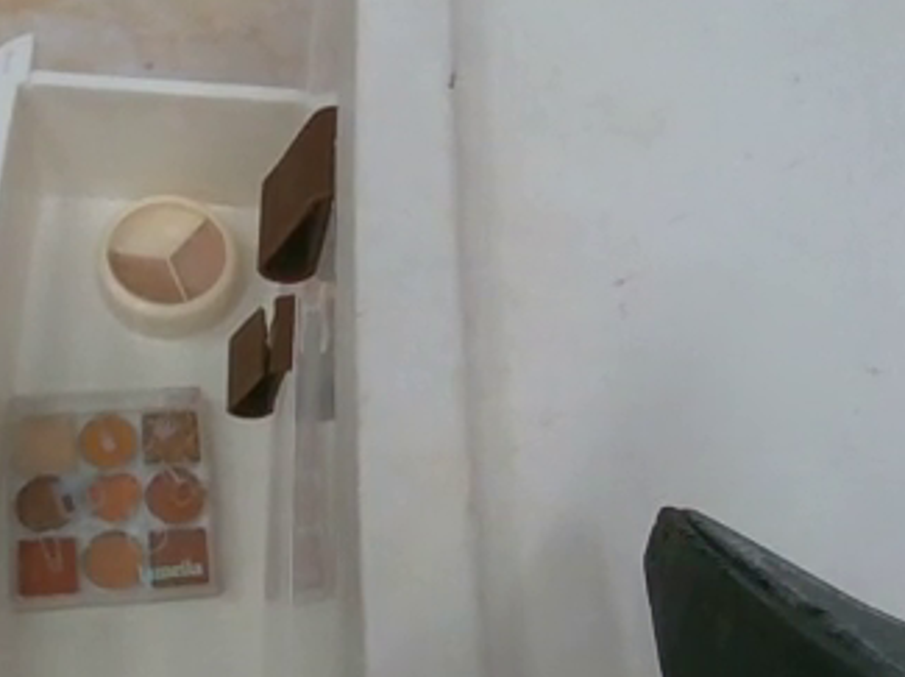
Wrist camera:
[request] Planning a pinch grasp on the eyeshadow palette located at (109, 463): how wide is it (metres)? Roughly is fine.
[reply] 0.07 m.
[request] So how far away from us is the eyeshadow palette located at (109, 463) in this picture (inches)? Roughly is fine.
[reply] 16 in.
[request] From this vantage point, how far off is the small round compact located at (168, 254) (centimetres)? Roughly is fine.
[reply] 43 cm.
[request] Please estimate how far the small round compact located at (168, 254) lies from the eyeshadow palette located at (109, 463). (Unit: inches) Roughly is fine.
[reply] 3 in.
